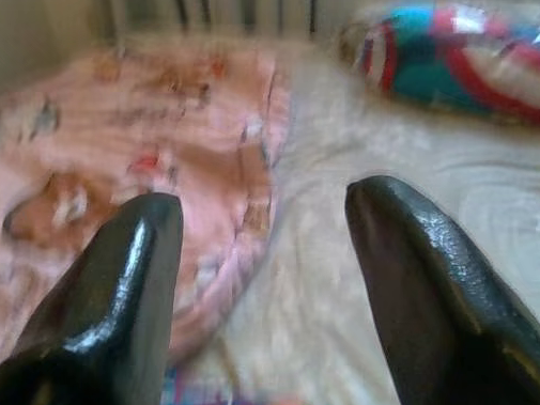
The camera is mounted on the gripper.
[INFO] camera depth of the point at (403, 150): 83.3cm
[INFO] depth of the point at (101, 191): 64.4cm
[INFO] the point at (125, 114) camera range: 85.3cm
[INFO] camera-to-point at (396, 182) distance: 8.9cm
